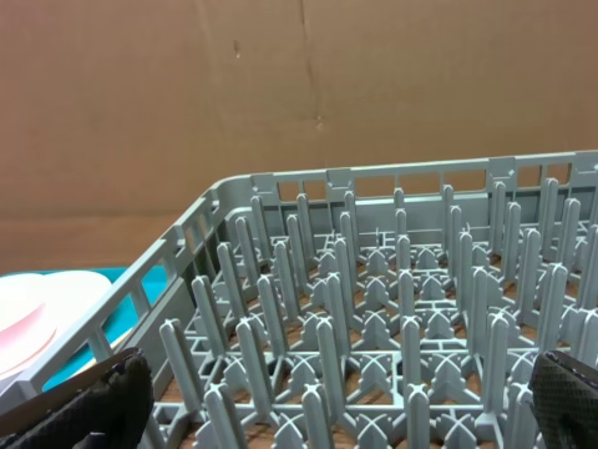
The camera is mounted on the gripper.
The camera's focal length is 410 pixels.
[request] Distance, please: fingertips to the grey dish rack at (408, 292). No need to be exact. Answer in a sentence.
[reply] The grey dish rack at (408, 292) lies roughly 26 cm from the fingertips.
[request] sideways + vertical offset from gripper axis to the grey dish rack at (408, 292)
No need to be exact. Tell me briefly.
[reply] Shift 6 cm to the right and 13 cm down.
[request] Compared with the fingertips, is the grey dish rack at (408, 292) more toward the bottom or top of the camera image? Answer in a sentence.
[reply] The grey dish rack at (408, 292) is nearer the top of the camera image than the fingertips.
